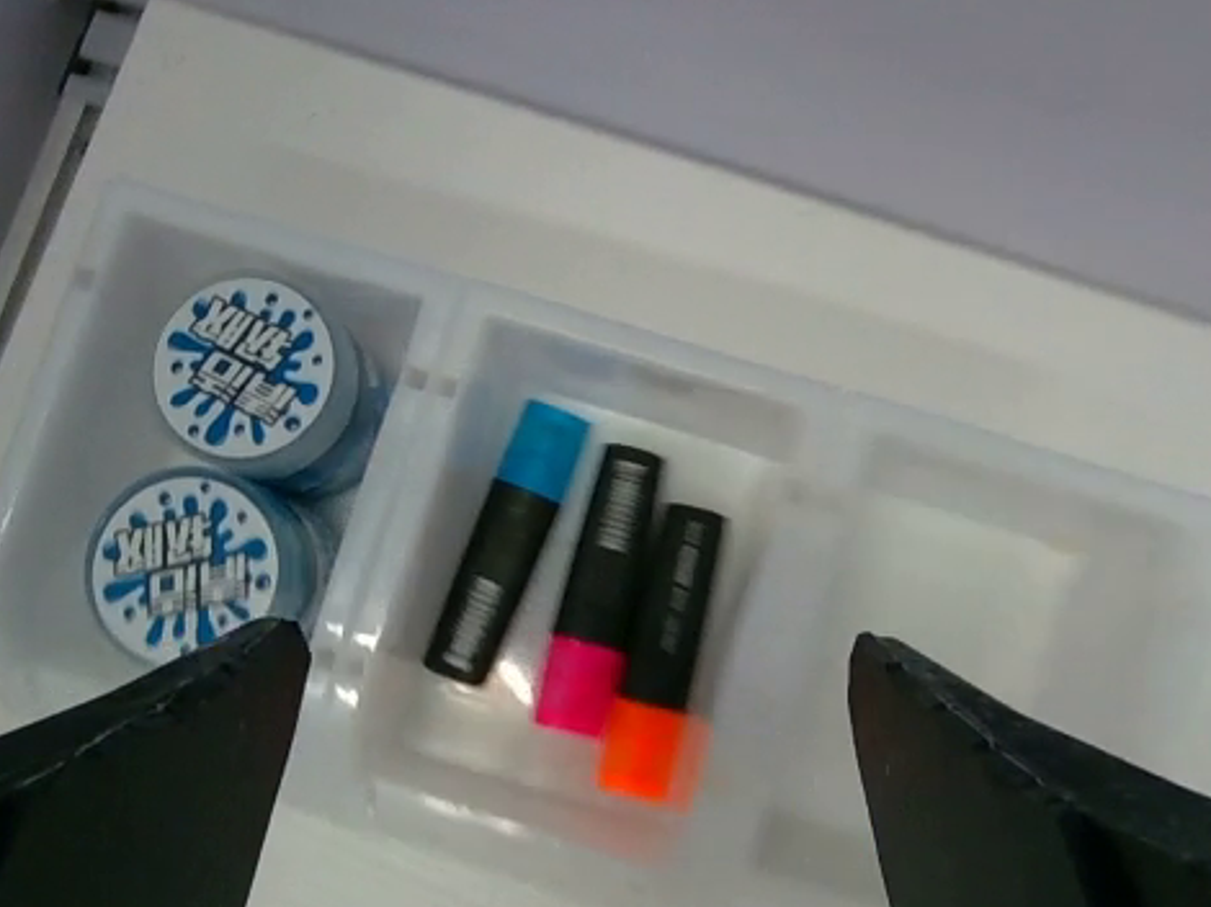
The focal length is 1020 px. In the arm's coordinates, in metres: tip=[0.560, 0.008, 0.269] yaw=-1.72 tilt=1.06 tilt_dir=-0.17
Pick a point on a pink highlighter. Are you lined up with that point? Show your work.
Pink highlighter: pixel (606, 568)
Where the gripper would land if it went straight down: (574, 691)
Error right in the picture ≈ 0.011 m
Error up in the picture ≈ 0.044 m
Picture right, in the arm's axes = (cos(yaw), sin(yaw)) = (cos(-1.72), sin(-1.72)) = (-0.149, -0.989)
Picture up, in the arm's axes = (-sin(yaw), cos(yaw)) = (0.989, -0.149)
Move = error right × picture right + error up × picture up = 0.011 × (-0.149, -0.989) + 0.044 × (0.989, -0.149) = (0.042, -0.017) m
New position = tip + move = (0.560, 0.008) + (0.042, -0.017) = (0.602, -0.009) m
Length of the move = √(0.042² + (-0.017)²) = 0.045 m
Lined up (within 0.02 m)? 0.045 ≥ 0.02, so no
